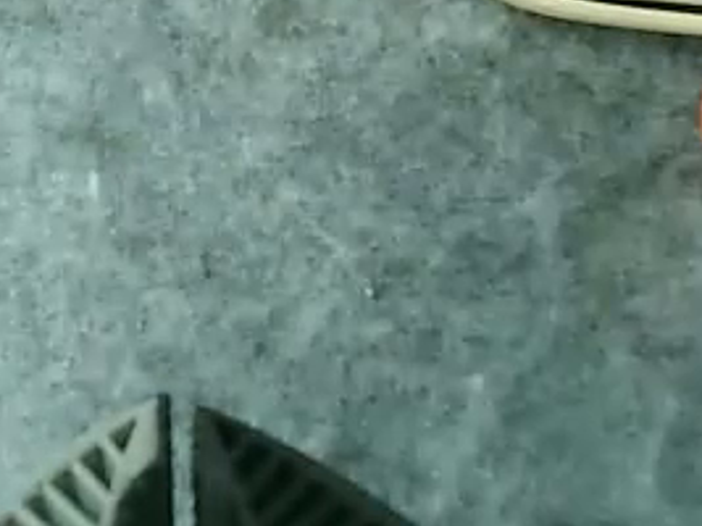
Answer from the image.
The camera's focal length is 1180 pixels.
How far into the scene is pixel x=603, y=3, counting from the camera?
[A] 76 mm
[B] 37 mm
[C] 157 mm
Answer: [C] 157 mm
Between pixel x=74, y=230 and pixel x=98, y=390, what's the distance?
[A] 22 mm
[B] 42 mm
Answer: [A] 22 mm
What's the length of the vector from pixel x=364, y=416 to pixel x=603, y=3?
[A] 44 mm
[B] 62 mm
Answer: [B] 62 mm
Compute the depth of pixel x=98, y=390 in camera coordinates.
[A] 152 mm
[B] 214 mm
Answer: [A] 152 mm
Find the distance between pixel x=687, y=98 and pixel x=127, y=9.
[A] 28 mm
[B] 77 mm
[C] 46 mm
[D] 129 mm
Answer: [B] 77 mm
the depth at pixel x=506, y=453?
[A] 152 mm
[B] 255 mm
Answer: [A] 152 mm
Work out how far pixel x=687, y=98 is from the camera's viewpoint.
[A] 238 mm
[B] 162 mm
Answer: [B] 162 mm
